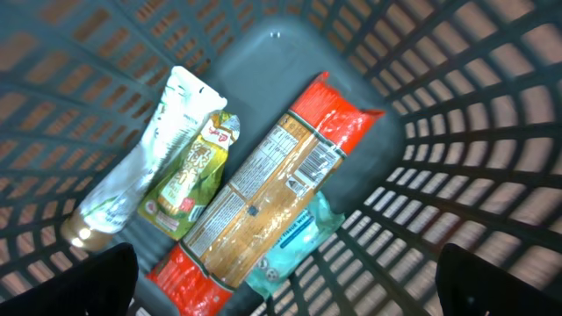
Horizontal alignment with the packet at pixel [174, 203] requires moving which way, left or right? Left
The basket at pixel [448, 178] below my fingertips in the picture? No
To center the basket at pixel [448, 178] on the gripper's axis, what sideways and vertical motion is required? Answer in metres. 0.138 m to the right / 0.046 m down
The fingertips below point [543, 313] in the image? No
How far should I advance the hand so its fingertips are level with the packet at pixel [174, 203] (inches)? About 6.4 in
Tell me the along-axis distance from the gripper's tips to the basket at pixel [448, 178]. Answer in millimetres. About 133 mm
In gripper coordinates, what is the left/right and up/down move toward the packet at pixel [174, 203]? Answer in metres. 0.106 m to the left / 0.091 m down
